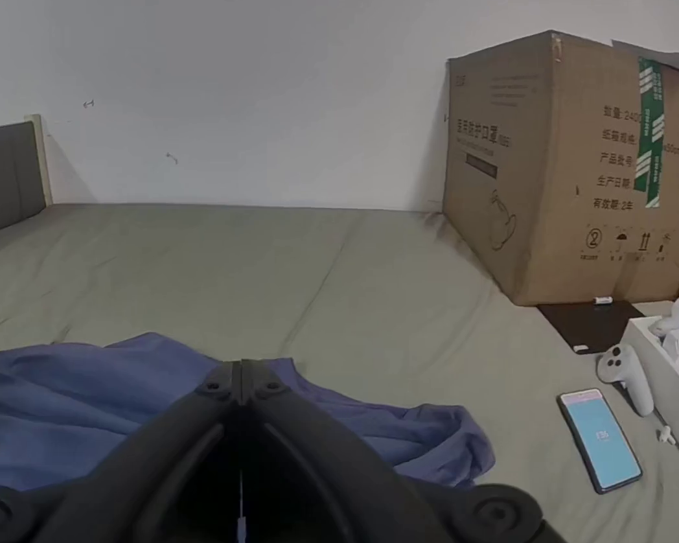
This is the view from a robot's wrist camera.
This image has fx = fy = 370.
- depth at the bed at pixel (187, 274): 71.2 cm
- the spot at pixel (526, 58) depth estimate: 58.2 cm
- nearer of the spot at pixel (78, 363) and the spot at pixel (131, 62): the spot at pixel (78, 363)
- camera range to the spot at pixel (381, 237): 98.4 cm
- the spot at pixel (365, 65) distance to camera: 103.3 cm
